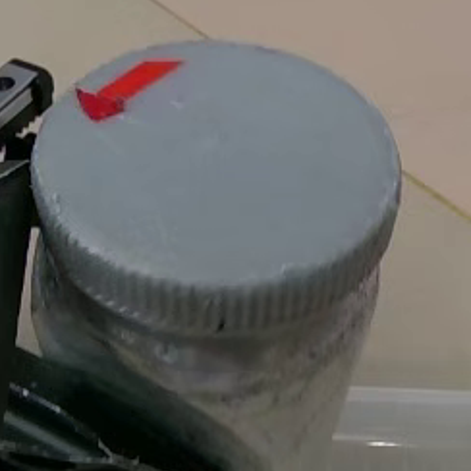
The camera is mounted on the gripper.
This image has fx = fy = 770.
<question>Please determine how far apart the red strip @ [99, 105] and the grey lid @ [228, 205] are. Reply in plain English.</question>
<answer>Around 2.1 cm.</answer>
<question>is the grey lid thinner than 9 cm across</question>
<answer>yes</answer>
